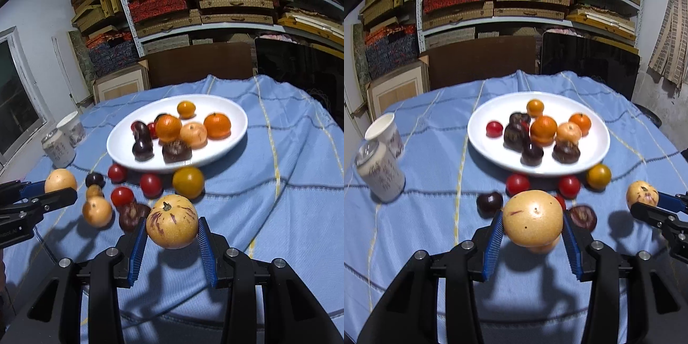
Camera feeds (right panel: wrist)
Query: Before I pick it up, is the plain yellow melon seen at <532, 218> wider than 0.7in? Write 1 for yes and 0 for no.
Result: 1
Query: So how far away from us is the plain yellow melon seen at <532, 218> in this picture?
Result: 3.8in
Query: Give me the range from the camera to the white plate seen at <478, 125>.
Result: 10.9in
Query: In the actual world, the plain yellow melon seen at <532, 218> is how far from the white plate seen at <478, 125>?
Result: 9.3in
